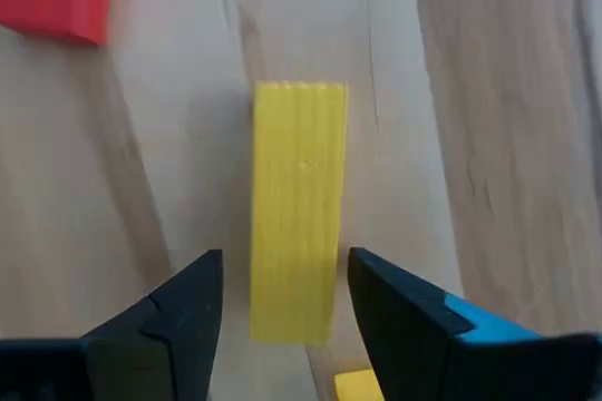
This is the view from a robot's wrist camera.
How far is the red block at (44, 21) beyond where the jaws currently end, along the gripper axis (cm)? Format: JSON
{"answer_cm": 0.9}
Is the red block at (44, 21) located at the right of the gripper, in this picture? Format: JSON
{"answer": false}
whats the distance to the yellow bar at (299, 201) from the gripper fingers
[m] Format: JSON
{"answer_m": 0.024}
